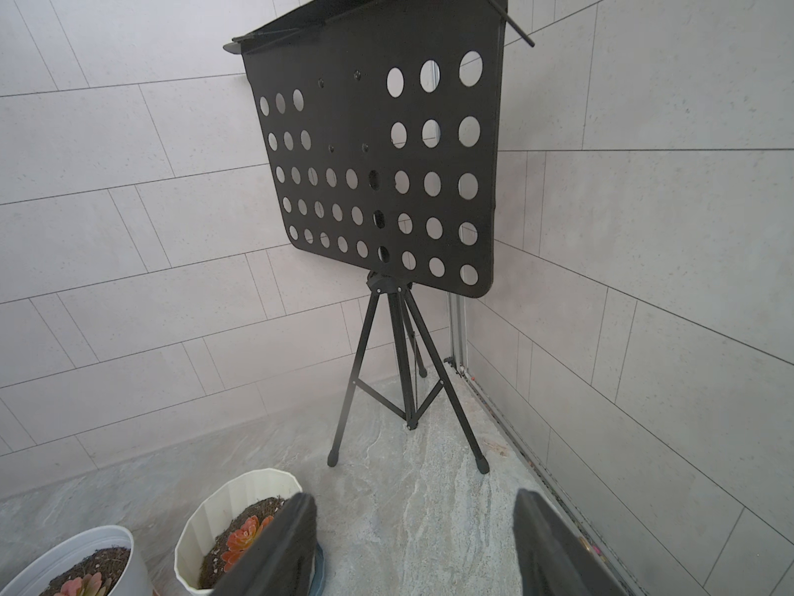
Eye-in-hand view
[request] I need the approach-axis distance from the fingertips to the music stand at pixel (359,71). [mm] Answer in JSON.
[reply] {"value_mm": 363}
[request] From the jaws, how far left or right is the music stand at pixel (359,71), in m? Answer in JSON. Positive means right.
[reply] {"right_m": -0.061}
